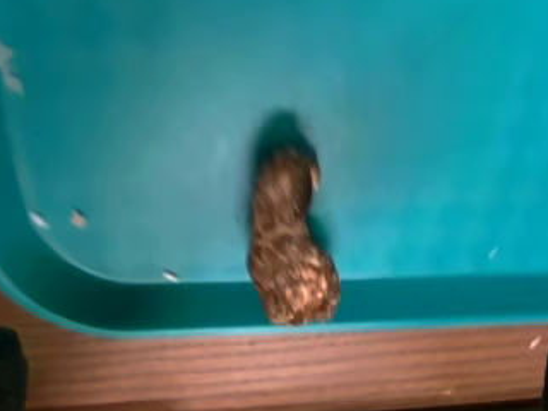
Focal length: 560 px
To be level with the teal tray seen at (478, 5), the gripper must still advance 4.0 in.
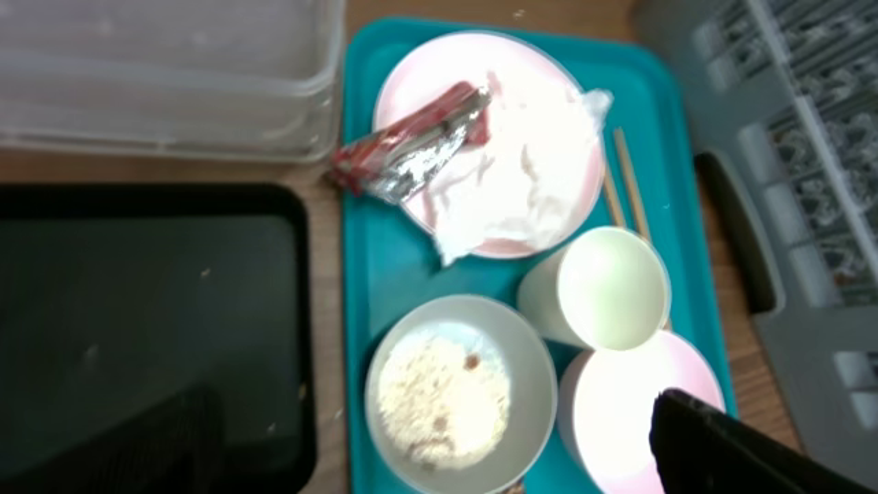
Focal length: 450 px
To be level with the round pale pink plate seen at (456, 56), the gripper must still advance 12.5 in.
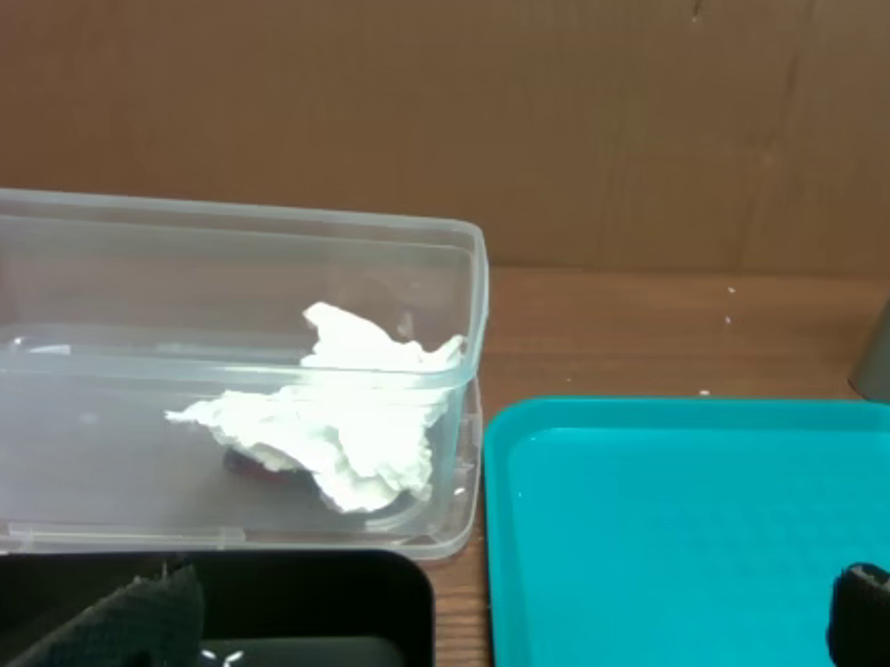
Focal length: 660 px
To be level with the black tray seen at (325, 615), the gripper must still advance 4.7 in.
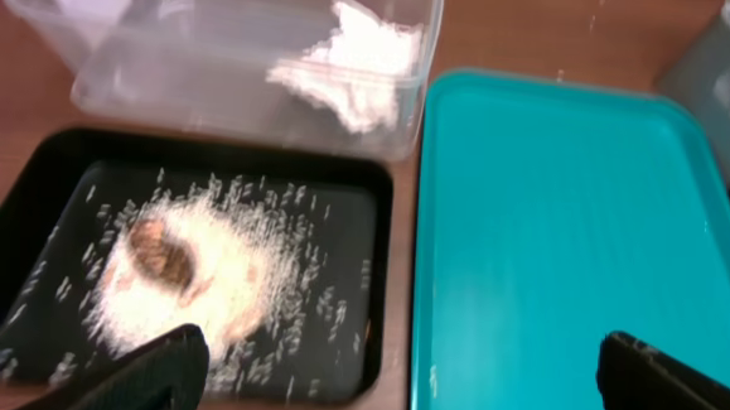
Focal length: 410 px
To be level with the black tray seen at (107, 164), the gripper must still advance 9.8 in.
